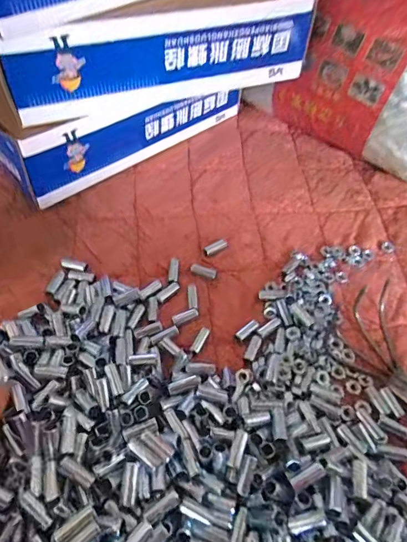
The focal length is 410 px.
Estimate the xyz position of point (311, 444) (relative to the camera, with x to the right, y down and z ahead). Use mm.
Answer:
(106, 170, 403)

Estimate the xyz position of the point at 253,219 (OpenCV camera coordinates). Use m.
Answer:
(0.073, -0.076, 0.605)

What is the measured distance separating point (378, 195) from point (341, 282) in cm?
19.0

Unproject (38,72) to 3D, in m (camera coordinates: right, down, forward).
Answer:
(-0.190, -0.229, 0.475)

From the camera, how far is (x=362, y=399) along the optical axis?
1.484ft

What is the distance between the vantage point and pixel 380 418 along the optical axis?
43.5 cm

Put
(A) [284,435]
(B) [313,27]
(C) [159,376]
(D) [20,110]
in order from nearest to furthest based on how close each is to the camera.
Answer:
(A) [284,435] → (C) [159,376] → (D) [20,110] → (B) [313,27]

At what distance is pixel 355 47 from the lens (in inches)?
21.24

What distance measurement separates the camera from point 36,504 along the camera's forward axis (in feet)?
1.095

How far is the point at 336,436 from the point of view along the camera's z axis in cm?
42.1

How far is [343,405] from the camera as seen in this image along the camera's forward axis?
44.4cm

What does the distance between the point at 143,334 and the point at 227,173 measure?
299 millimetres

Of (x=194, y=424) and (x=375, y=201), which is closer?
(x=194, y=424)

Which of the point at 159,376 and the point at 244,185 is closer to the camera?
the point at 159,376

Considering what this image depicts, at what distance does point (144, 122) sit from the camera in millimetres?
601

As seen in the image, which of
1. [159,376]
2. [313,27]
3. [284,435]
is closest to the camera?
[284,435]

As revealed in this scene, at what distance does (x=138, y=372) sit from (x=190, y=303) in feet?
0.351

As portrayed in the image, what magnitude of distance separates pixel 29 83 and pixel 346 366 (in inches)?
19.46

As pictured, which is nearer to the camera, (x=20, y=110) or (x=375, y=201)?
(x=20, y=110)

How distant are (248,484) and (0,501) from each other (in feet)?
0.685

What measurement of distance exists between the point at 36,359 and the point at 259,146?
47.9 centimetres

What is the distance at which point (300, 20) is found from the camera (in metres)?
0.523

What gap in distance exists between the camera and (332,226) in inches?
23.69
